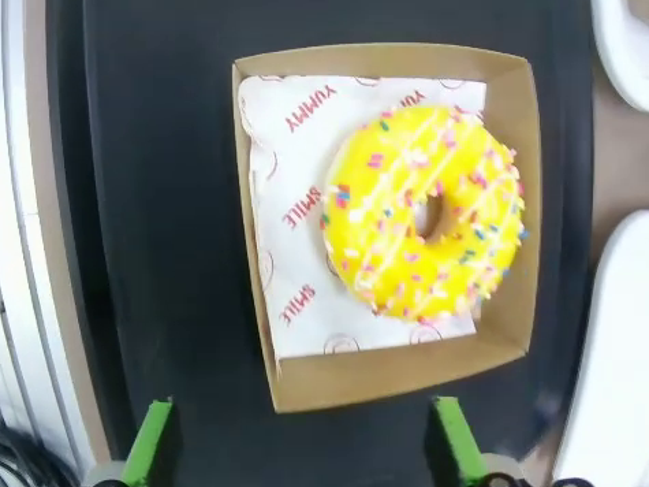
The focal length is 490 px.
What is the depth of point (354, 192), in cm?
18.4
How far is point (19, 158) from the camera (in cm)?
32.3
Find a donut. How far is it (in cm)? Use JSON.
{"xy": [416, 155], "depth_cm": 18.4}
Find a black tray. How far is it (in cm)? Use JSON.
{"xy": [155, 3], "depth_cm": 18.6}
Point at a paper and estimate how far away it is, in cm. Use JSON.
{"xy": [298, 119], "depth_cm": 20.6}
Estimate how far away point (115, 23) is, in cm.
18.5
